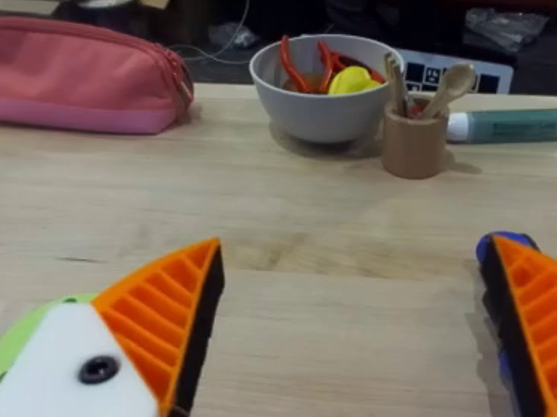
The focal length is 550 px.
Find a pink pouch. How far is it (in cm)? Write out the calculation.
Pixel: (73, 76)
Edge pixels: (73, 128), (84, 26)
Apparent span = √((84 − 73)² + (128 − 26)²) = 103 px
Real span ≈ 10.4 cm
Distance = focal length × real span ÷ apparent span = 550 × 10.4 ÷ 103 = 55.5 cm
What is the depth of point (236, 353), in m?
0.35
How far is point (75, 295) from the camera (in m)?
0.38
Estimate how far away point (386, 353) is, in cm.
34.9
